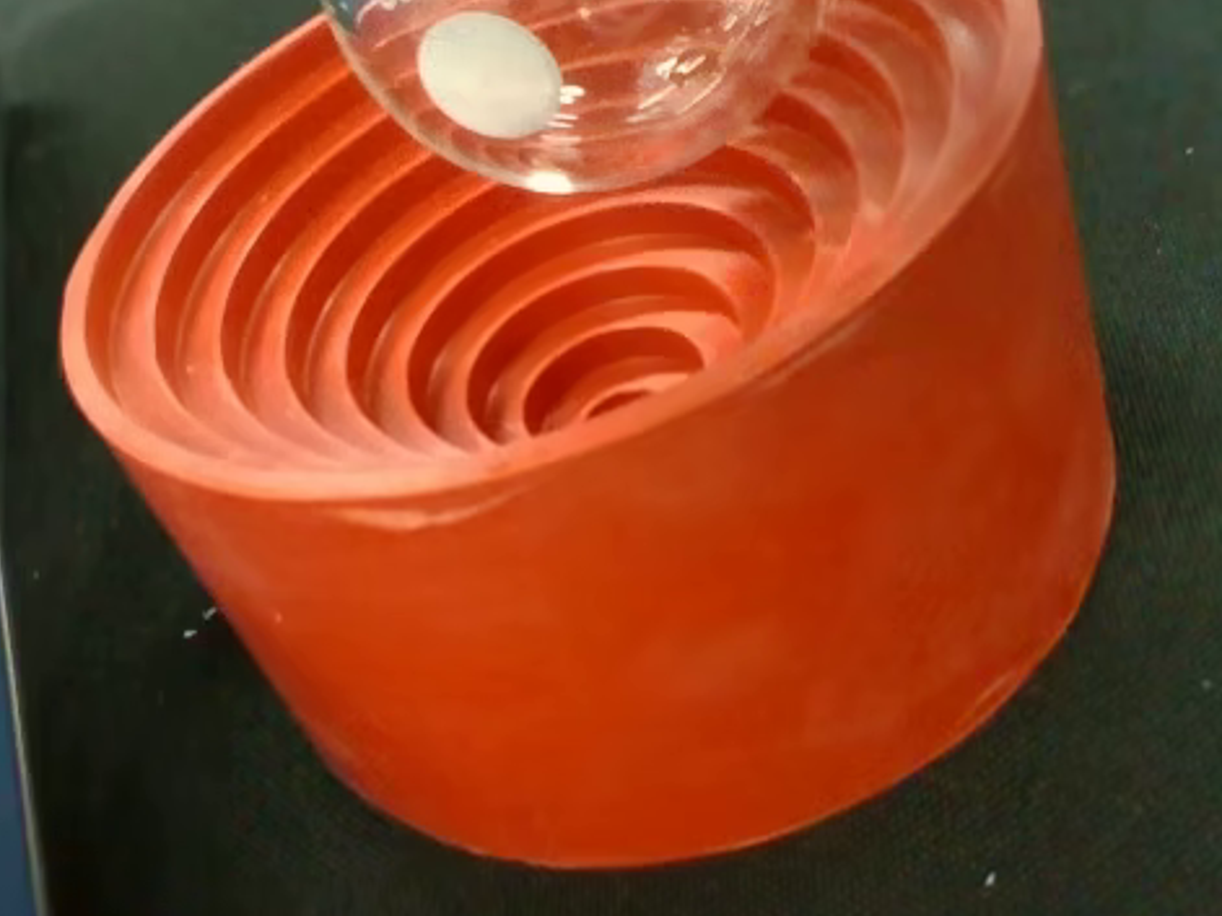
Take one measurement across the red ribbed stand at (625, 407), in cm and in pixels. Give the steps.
True size ≈ 8.3 cm
Edge pixels: (168, 532), (1082, 284)
Size in the image = √((1082 − 168)² + (532 − 284)²) = 947 px
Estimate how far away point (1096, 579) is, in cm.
14.6
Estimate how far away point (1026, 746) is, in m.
0.136
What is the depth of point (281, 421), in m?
0.153
